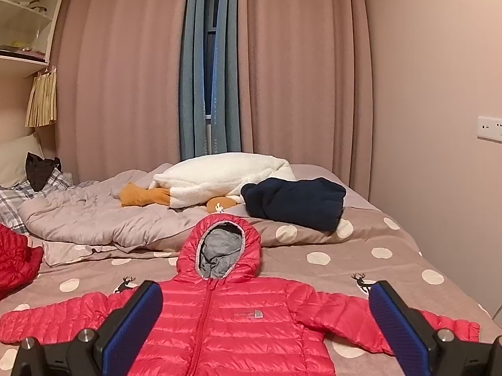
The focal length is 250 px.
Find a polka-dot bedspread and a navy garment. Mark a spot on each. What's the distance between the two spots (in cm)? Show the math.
Polka-dot bedspread: at (384, 267), depth ≈ 58.4 cm
Navy garment: at (296, 201), depth ≈ 74.0 cm
Difference across the image ≈ 28.2 cm
Depth difference = 74.0 − 58.4 = 15.6 cm
Straight-line distance = √(difference across the image² + depth difference²) = √(28.2² + 15.6²) = 32.2 cm
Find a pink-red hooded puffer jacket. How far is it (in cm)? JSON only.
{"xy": [243, 355], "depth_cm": 32.4}
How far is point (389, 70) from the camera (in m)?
1.135
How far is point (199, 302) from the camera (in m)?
0.451
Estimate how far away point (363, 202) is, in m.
0.950
